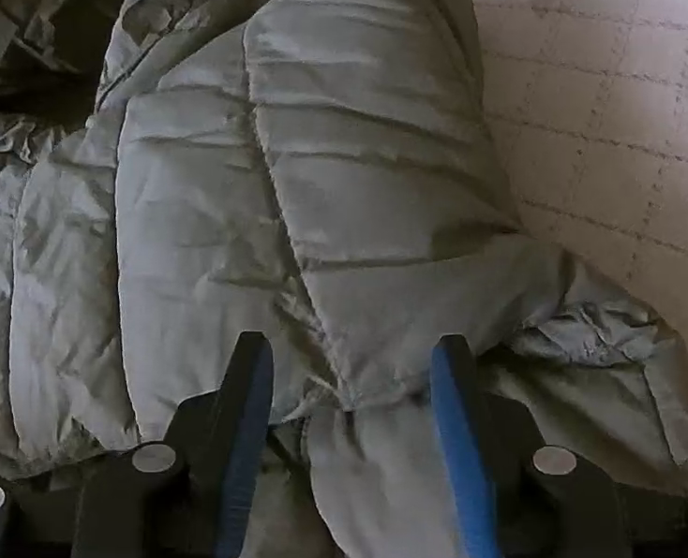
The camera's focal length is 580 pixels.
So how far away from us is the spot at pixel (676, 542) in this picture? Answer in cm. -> Roughly 6.6 centimeters from the viewpoint.
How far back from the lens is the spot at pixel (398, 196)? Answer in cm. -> Approximately 15.7 centimeters.
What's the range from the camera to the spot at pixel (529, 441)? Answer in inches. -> Approximately 3.4 inches.
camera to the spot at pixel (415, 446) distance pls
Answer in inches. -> 6.2 inches, roughly.
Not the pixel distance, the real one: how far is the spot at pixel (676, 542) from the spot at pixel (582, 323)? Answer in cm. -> Roughly 7.6 centimeters in a straight line.
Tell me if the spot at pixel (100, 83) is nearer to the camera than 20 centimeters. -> No
